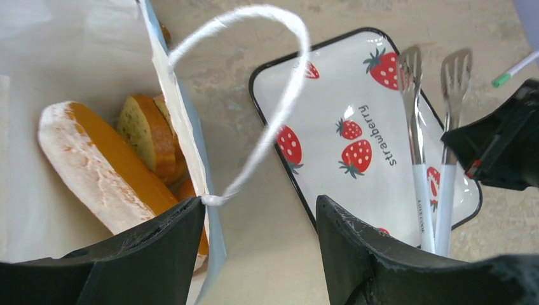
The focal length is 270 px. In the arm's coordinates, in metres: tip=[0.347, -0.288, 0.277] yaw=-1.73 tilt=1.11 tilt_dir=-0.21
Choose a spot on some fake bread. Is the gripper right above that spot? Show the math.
Fake bread: pixel (105, 175)
Going straight down, the gripper lands at: (249, 218)
Offset right in the image: about -0.121 m
Offset up in the image: about 0.026 m
Image right, in the arm's axes = (cos(yaw), sin(yaw)) = (cos(-1.73), sin(-1.73)) = (-0.159, -0.987)
Image up, in the arm's axes = (-sin(yaw), cos(yaw)) = (0.987, -0.159)
Move = offset right * image right + offset up * image up = -0.121 * (-0.159, -0.987) + 0.026 * (0.987, -0.159) = (0.045, 0.115) m
New position = tip + move = (0.347, -0.288) + (0.045, 0.115) = (0.392, -0.173) m
Length of the move = sqrt(0.045^2 + 0.115^2) = 0.123 m
Lined up (within 0.02 m)? 0.123 >= 0.02, so no
